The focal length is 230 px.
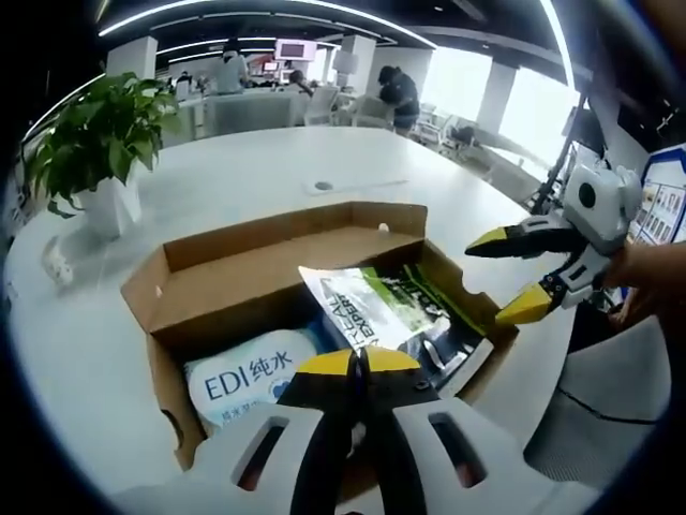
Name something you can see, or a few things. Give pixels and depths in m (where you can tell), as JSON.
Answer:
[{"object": "open brown cardboard shoe box", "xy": [214, 281]}, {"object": "potted green plant", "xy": [102, 140]}, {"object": "table", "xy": [268, 161], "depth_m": 0.563}]

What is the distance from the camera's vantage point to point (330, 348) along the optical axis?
6.54 inches

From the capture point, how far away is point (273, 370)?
0.466ft

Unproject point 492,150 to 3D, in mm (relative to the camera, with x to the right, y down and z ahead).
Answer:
(1418, -993, 1819)

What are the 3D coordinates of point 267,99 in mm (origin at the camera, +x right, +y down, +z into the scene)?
(-381, -675, 811)

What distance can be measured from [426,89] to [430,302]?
566.4 centimetres

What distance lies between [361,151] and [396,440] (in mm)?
791

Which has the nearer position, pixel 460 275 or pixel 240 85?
pixel 460 275

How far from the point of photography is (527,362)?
0.759ft

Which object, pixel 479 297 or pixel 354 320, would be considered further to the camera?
pixel 479 297

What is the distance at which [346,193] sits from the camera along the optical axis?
1.588ft

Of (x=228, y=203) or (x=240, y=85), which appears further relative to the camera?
(x=240, y=85)

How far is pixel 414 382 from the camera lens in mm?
70

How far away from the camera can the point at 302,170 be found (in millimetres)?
545

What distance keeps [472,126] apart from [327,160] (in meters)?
4.429

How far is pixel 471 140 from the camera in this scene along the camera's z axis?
11.932 ft

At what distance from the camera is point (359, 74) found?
15.042ft

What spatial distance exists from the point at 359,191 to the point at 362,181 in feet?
0.185
